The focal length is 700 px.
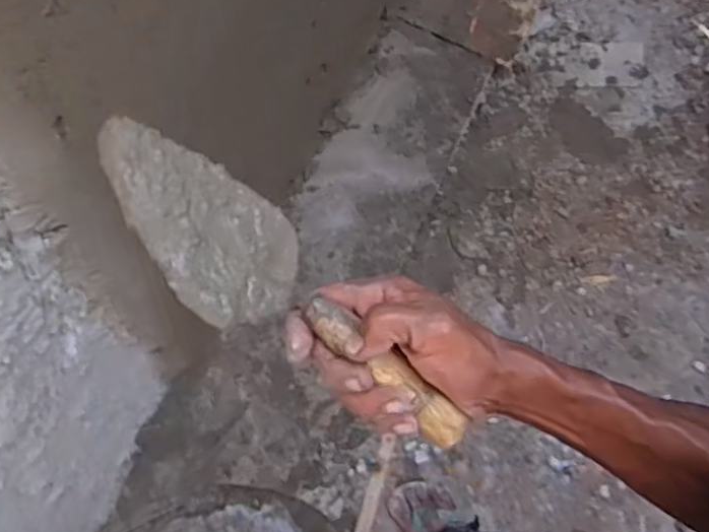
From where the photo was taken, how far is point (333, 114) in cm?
170.1

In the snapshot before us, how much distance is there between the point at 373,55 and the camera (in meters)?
1.74

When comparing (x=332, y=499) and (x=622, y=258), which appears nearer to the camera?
(x=332, y=499)

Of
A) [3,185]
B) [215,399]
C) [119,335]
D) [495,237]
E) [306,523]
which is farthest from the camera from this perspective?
[495,237]

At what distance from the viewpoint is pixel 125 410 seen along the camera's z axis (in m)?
1.35

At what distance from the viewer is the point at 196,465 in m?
1.48

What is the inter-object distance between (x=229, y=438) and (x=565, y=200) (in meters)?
1.01

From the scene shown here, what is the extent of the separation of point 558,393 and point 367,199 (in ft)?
4.11

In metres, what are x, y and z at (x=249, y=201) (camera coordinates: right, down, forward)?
(-0.071, -0.044, 0.478)

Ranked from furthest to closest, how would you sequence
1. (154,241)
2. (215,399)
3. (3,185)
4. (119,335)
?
(215,399) → (119,335) → (3,185) → (154,241)

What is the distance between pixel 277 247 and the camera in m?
0.48

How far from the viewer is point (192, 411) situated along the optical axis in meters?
1.49

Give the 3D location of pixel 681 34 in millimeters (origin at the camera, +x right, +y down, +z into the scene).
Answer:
(963, -683, 1983)

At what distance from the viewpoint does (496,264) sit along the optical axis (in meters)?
1.72

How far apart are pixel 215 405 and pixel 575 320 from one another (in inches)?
33.84

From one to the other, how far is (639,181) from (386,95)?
0.72m

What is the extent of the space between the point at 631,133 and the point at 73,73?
157.9 centimetres

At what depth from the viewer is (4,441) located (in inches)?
37.93

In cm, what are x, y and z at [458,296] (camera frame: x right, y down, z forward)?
(25.1, 7.2, 168.8)

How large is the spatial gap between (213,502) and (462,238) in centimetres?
106.2

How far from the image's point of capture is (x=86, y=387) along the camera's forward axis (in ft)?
3.77

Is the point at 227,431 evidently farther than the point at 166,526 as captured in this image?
Yes
